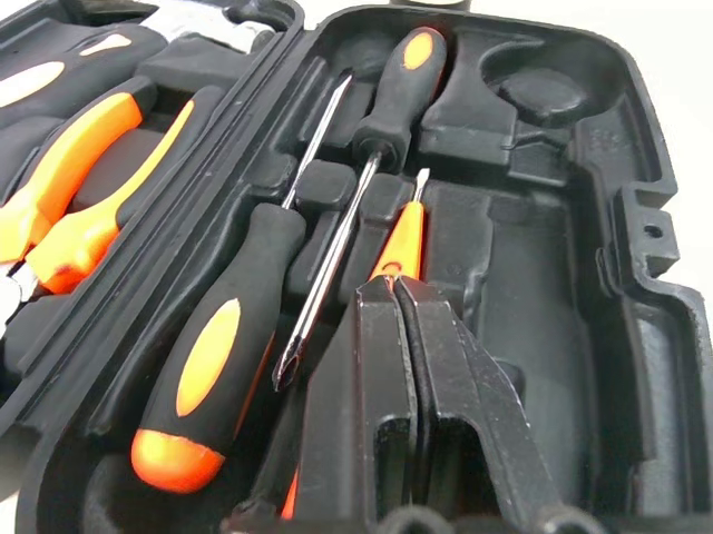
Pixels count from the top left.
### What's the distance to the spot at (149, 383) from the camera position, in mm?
114

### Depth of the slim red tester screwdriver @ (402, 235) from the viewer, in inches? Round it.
5

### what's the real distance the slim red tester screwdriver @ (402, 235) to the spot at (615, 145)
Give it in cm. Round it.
9

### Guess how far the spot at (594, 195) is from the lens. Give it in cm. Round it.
15

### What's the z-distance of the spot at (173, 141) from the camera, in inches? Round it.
6

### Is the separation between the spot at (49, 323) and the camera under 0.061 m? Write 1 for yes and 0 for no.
0

